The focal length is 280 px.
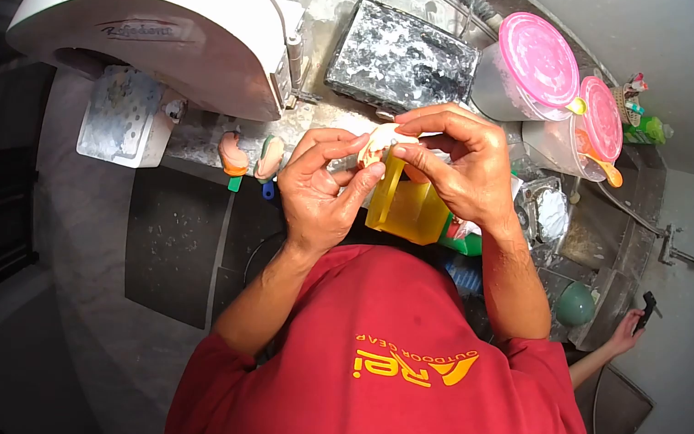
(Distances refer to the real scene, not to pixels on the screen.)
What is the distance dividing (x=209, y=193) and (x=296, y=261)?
3.795ft

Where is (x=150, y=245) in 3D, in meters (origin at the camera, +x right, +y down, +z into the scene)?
(-1.054, 0.132, 1.234)

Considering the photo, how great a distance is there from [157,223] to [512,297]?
152.5 cm

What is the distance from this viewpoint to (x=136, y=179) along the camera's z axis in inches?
45.05

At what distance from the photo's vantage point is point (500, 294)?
0.961ft

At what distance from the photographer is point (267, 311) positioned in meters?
0.316

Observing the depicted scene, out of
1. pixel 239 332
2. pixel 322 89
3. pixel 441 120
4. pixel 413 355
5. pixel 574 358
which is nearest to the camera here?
pixel 441 120

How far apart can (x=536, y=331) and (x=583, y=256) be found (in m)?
0.746

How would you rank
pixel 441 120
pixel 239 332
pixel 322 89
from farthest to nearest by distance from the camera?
pixel 322 89
pixel 239 332
pixel 441 120

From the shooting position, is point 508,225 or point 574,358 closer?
point 508,225

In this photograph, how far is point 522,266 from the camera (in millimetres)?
254

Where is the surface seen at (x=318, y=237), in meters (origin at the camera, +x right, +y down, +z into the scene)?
(-0.027, 0.020, 0.267)

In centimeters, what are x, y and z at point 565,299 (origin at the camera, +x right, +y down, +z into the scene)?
(58.2, 20.4, 55.5)

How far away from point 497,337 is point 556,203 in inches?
11.19

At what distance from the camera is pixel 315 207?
26.0 centimetres

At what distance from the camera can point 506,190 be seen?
221mm

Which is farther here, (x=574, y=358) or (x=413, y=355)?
(x=574, y=358)

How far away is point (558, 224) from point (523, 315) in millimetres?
264

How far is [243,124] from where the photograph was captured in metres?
0.421

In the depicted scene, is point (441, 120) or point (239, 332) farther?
point (239, 332)

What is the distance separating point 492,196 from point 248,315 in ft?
0.964

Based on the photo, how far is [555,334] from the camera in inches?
23.90

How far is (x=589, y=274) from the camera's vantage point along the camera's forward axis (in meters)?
0.581
